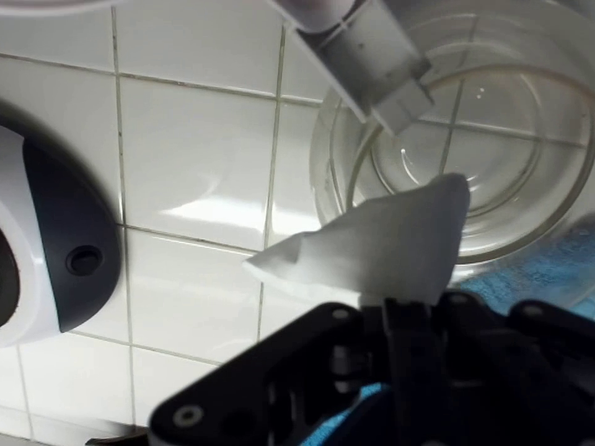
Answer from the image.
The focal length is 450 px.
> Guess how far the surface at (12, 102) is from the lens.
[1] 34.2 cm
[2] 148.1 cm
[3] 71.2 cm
1
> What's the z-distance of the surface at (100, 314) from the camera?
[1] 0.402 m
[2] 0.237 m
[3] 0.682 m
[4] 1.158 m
1
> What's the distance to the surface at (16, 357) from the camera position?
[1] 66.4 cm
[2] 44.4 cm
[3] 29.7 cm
2
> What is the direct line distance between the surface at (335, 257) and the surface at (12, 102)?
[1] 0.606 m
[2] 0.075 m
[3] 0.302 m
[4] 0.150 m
3
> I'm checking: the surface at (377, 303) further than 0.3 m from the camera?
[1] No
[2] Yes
1
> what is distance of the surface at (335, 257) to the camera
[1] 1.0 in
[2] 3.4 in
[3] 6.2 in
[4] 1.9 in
3
